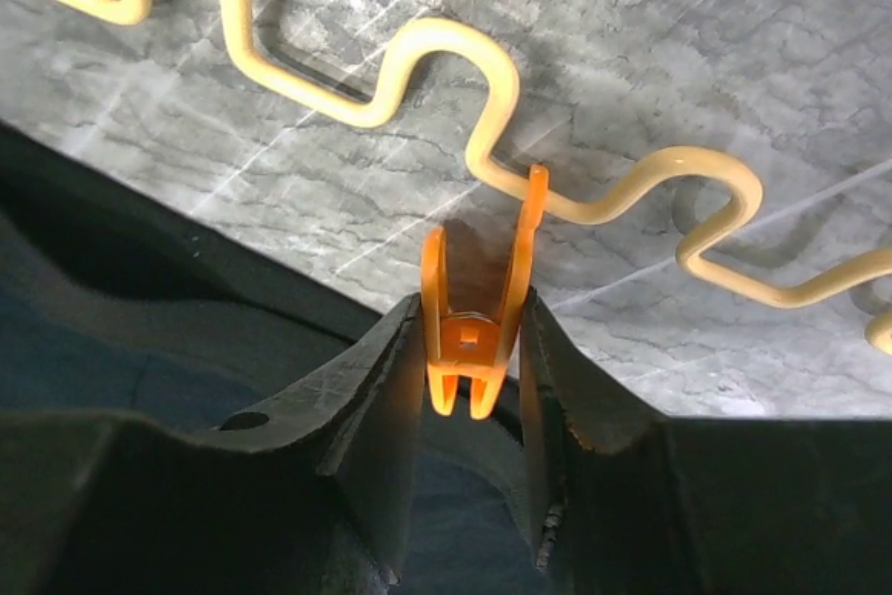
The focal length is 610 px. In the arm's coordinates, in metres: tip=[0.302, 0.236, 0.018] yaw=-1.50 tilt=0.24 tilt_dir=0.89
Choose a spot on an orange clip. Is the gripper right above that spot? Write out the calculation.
Orange clip: pixel (469, 345)
Spot straight below the gripper: (471, 308)
Gap right in the image: about 0.001 m
Gap up in the image: about -0.007 m
Image right, in the arm's axes = (cos(yaw), sin(yaw)) = (cos(-1.50), sin(-1.50)) = (0.071, -0.997)
Image up, in the arm's axes = (-sin(yaw), cos(yaw)) = (0.997, 0.071)
Move = gap right * image right + gap up * image up = 0.001 * (0.071, -0.997) + (-0.007) * (0.997, 0.071) = (-0.007, -0.001) m
New position = tip + move = (0.302, 0.236) + (-0.007, -0.001) = (0.295, 0.235) m
Distance to move = sqrt((-0.007)^2 + (-0.001)^2) = 0.007 m
Lined up (within 0.02 m)? 0.007 < 0.02, so yes
